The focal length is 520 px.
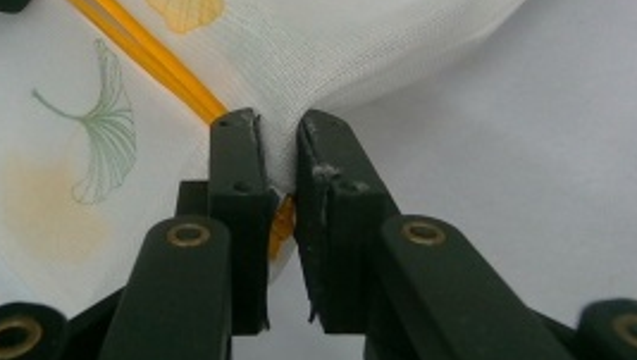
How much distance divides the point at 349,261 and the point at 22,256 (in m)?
0.139

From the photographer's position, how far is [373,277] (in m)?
0.080

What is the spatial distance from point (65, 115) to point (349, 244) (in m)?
0.144

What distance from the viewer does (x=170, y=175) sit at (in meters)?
0.168

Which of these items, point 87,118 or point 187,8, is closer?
point 187,8

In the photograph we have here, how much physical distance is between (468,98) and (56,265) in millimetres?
145

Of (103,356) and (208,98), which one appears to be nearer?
(103,356)

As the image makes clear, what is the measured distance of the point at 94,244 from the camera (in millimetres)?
167

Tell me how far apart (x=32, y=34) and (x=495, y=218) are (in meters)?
0.181

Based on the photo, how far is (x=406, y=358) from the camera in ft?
0.234

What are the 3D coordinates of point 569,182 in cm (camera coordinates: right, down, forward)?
(7.0, 0.0, 15.7)

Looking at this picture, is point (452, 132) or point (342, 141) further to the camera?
point (452, 132)

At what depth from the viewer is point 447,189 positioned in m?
0.160

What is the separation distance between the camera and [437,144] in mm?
164

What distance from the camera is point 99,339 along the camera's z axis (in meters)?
0.063

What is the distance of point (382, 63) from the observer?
0.418ft

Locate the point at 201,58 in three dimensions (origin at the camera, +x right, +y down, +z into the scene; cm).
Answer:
(-3.4, -3.5, 14.6)

